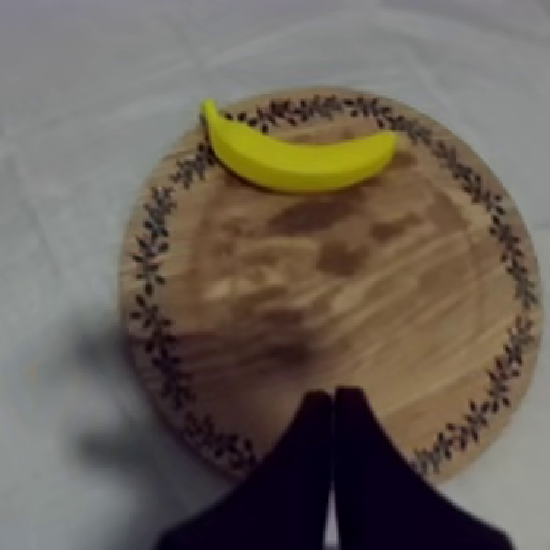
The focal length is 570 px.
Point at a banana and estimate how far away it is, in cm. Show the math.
Location: (285, 167)
Endpoints: (209, 139), (382, 169)
Span in pixels = √((382 - 209)² + (169 - 139)²) = 176 px
Actual span ≈ 12.7 cm
Distance from the camera = focal length × actual span / span in pixels = 570 × 12.7 / 176 = 41.1 cm
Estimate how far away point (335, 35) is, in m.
0.467
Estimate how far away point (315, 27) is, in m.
0.464
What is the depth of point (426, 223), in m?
0.432
